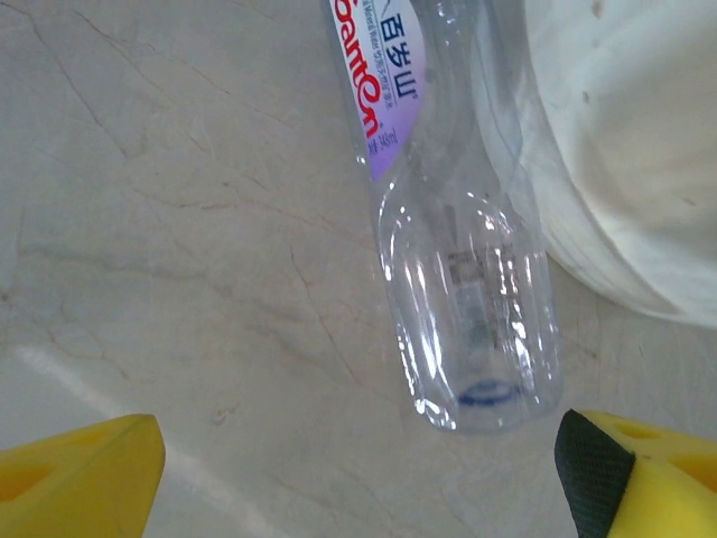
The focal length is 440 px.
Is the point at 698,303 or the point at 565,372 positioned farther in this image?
the point at 565,372

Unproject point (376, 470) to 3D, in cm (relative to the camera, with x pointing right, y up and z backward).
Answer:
(1.0, -8.1, -17.7)

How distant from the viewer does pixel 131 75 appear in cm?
16.3

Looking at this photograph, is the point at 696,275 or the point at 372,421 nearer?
the point at 696,275

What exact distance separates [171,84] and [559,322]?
0.605 ft

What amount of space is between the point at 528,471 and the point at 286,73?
0.193 m

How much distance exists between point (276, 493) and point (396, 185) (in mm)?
126

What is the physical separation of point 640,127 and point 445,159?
0.049 meters

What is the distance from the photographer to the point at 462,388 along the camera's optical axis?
6.04 inches

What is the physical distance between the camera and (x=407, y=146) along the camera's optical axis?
0.130m

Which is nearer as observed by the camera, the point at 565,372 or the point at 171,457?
the point at 171,457

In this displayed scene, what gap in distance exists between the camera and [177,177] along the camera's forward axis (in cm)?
16.6

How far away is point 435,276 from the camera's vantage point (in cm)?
13.8

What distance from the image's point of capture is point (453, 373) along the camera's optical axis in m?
0.151

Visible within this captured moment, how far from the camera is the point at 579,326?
19.1cm

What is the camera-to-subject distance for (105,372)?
0.529ft

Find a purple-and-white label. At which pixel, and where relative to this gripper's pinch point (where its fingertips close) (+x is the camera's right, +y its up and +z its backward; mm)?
[389, 73], offset (9, 92, -35)

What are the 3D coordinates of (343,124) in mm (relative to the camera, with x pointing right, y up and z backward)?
(-4, 58, -176)
